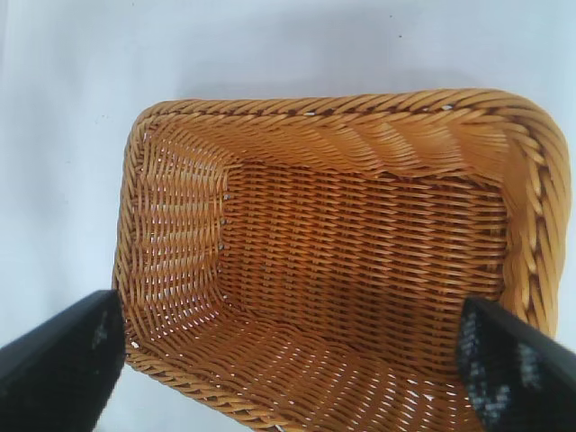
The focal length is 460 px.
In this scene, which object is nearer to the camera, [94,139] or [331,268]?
[331,268]

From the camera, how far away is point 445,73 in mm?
288

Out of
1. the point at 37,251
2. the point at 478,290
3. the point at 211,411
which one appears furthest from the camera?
the point at 37,251

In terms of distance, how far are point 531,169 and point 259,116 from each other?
146mm

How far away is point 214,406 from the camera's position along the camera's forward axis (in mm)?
284

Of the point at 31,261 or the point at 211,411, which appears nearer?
the point at 211,411

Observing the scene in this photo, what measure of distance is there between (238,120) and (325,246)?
109 millimetres

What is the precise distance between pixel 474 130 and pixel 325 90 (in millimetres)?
153

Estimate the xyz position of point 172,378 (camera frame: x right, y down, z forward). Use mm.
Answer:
(-79, 110, 307)

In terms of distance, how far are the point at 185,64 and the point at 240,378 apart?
27.4 centimetres

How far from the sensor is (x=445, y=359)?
27.7cm

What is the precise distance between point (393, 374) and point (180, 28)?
1.121 ft

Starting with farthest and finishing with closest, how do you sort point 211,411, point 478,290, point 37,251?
point 37,251 → point 211,411 → point 478,290

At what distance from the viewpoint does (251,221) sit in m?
0.36

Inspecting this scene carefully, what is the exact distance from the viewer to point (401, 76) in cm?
30.4

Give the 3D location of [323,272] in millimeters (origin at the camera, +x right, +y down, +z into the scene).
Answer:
(23, 42, 326)

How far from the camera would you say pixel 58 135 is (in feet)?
1.75

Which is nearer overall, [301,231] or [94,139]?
[301,231]

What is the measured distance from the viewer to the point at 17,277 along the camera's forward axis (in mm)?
587

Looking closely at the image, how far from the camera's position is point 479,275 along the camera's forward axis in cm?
26.7

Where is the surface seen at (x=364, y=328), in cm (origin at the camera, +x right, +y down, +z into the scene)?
(4.9, 7.7, 30.7)

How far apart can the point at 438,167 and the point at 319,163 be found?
0.08 meters

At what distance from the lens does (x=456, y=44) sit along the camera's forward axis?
285 mm
